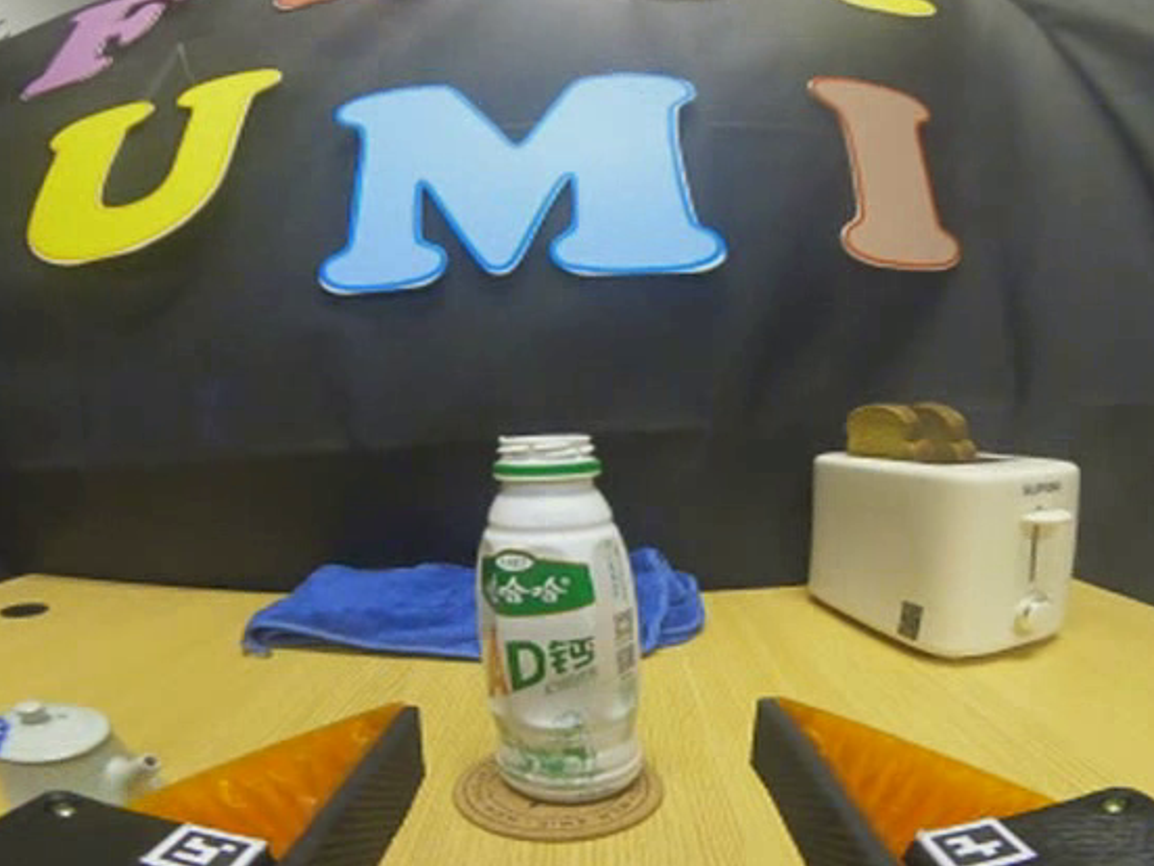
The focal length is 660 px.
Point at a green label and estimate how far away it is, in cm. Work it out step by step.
Position in the image: (538, 588)
Edges: (481, 583), (590, 583)
Span in pixels = 590 - 481 = 109 px
Physical span ≈ 4.3 cm
Distance = focal length * physical span / span in pixels = 660 * 4.3 / 109 = 26.0 cm
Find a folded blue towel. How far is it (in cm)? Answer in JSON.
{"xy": [435, 607], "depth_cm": 52.1}
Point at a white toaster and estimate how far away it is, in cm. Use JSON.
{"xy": [941, 553], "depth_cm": 41.2}
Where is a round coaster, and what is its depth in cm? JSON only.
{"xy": [544, 821], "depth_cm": 24.9}
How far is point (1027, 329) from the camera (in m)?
0.642
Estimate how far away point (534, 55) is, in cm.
58.4
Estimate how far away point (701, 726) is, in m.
0.352
